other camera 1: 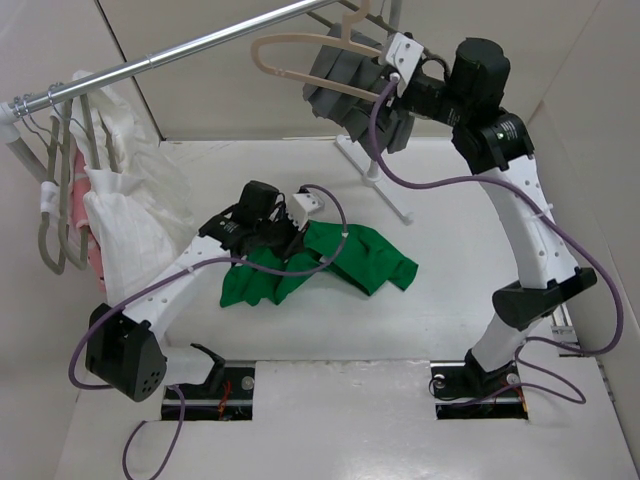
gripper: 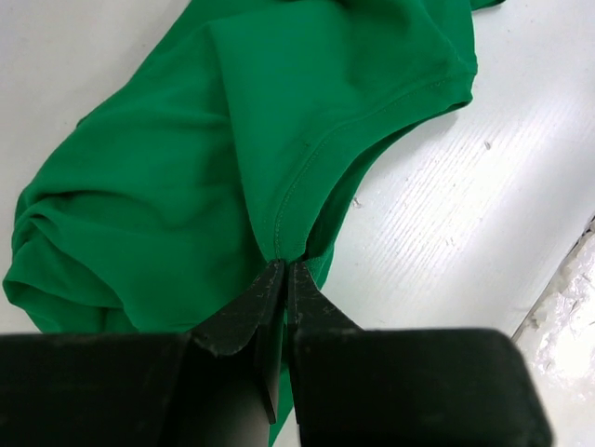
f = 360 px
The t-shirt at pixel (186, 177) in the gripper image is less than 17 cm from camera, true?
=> no
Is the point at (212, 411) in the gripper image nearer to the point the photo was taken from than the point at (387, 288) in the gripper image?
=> yes
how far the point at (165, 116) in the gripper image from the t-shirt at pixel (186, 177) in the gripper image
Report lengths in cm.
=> 4.0
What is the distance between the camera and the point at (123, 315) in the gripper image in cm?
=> 22.4
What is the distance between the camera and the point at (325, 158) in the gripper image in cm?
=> 21.9
